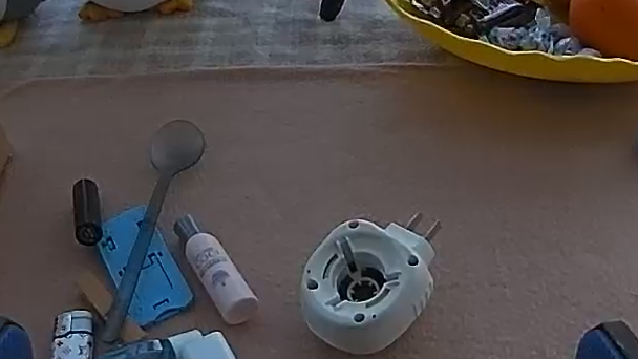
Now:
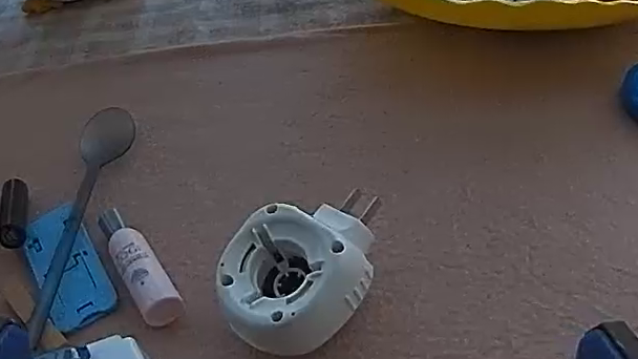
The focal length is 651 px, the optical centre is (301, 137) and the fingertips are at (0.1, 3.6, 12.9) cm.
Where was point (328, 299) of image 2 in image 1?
[402, 305]
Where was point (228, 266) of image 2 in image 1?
[313, 272]
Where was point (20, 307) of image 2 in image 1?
[97, 300]
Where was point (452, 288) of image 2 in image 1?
[495, 303]
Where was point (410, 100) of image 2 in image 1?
[457, 136]
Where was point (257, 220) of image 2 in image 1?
[341, 233]
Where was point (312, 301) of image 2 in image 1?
[389, 306]
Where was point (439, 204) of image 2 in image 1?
[484, 230]
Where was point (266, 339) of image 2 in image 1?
[344, 338]
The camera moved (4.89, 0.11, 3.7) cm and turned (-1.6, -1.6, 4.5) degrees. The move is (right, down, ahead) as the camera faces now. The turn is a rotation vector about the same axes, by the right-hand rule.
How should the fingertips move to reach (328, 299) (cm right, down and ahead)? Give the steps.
In image 1: (402, 305)
Lens distortion: small
Corrected for the turn = (402, 305) rotated by (1.6, 1.6, -4.5) degrees = (432, 277)
Shift in x = 432 - 328 = 104 px
Pixels from centre = 432 - 301 = 131 px
Depth = (focal length * move right - pixels from centre * move ahead) / shift = (651 * 4.89 - 131 * 3.7) / 104 = (3183.39 - 484.7) / 104 = 2698.69 / 104 = 25.9 cm
Right of the camera = (x - centre x) * depth / focal length = (328 - 301) * 25.9 / 651 = 1.1 cm
Down from the camera = (y - centre y) * depth / focal length = (299 - 137) * 25.9 / 651 = 6.4 cm
Offset = (right, down, depth) - fingertips = (1.1, 6.4, 25.9) - (0.1, 3.6, 12.9) = (1.0, 2.8, 13.0) cm
Would closing now pinch that exact spot? no
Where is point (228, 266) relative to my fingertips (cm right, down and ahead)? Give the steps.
In image 1: (313, 272)
Lens distortion: small
Corrected for the turn = (313, 272) rotated by (1.6, 1.6, -4.5) degrees = (341, 251)
Shift in x = 341 - 228 = 113 px
Pixels from centre = 341 - 301 = 40 px
Depth = (focal length * move right - pixels from centre * move ahead) / shift = (651 * 4.89 - 40 * 3.7) / 113 = (3183.39 - 148) / 113 = 3035.39 / 113 = 26.9 cm
Right of the camera = (x - centre x) * depth / focal length = (228 - 301) * 26.9 / 651 = -3.0 cm
Down from the camera = (y - centre y) * depth / focal length = (266 - 137) * 26.9 / 651 = 5.3 cm
Offset = (right, down, depth) - fingertips = (-3.0, 5.3, 26.9) - (0.1, 3.6, 12.9) = (-3.1, 1.7, 14.0) cm
Would closing now pinch that exact spot? no
